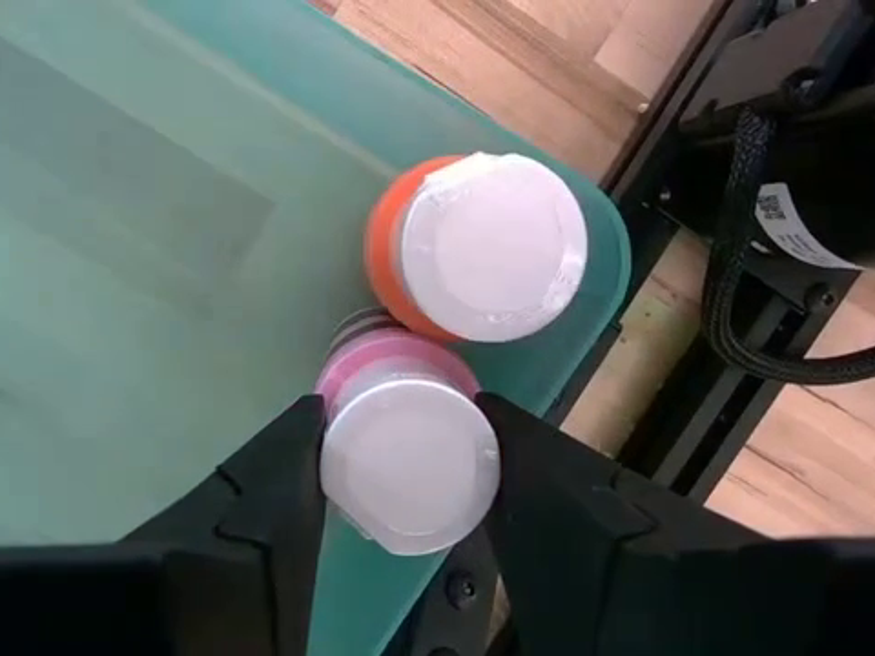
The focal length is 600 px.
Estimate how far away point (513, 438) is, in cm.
8.6
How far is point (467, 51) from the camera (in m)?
0.18
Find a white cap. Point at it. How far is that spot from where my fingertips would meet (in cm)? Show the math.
Where the fingertips would meet: at (413, 424), depth ≈ 10.9 cm
White cap: at (494, 225), depth ≈ 8.3 cm
Ahead = object depth - fingertip depth = 8.3 - 10.9 = -2.6 cm
Right of the fingertips ≈ 0.9 cm
Down from the fingertips ≈ -3.2 cm
Distance = √(ahead² + right² + down²) = √((-2.6)² + 0.9² + (-3.2)²) = 4.2 cm
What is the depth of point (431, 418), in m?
0.09
